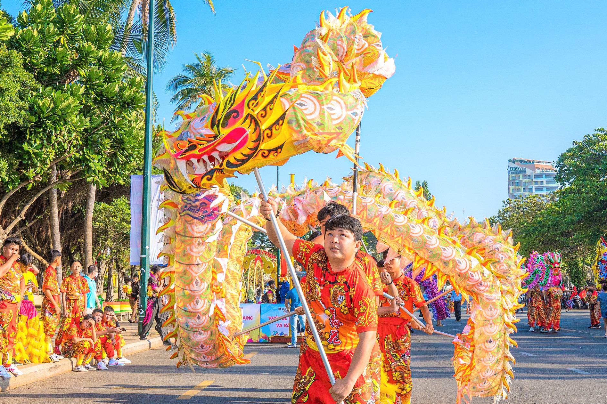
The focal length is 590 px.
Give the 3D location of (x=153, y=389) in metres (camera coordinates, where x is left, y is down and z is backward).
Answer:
(2.17, 2.70, -8.51)

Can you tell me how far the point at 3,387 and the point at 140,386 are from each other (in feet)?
5.95

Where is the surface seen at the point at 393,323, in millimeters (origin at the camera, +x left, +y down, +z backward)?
(-1027, 1378, -6730)

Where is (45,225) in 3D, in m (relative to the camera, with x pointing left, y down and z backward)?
(12.20, 1.11, -27.82)

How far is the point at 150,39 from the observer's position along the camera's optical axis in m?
14.7

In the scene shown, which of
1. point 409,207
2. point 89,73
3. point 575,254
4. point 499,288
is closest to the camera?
point 499,288

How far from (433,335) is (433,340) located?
2974mm

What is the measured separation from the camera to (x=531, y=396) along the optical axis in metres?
8.08

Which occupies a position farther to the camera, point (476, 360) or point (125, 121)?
point (125, 121)

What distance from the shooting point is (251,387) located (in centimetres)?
872

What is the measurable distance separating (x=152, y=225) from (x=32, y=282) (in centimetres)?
513

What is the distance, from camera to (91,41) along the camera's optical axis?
16.4m

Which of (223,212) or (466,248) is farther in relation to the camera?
(466,248)

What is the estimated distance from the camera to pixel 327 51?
5.39m

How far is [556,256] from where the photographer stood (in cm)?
2197

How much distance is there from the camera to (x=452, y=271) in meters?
6.98

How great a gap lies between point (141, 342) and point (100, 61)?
7.84m

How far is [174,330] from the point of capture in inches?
212

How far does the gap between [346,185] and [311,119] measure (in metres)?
3.59

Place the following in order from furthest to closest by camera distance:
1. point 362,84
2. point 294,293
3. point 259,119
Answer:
1. point 294,293
2. point 362,84
3. point 259,119

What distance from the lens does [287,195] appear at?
8366 millimetres

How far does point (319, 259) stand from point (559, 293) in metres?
17.6
